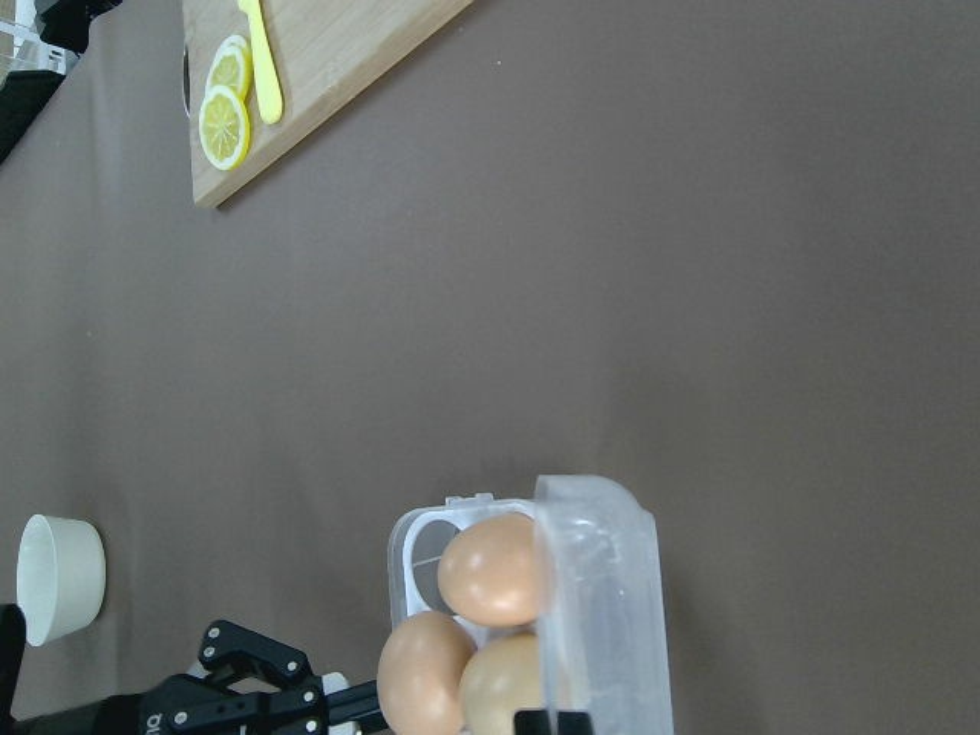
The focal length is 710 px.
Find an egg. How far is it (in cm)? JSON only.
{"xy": [487, 570], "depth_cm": 26.3}
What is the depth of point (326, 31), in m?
0.441
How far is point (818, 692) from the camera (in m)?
0.239
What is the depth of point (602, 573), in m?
0.222
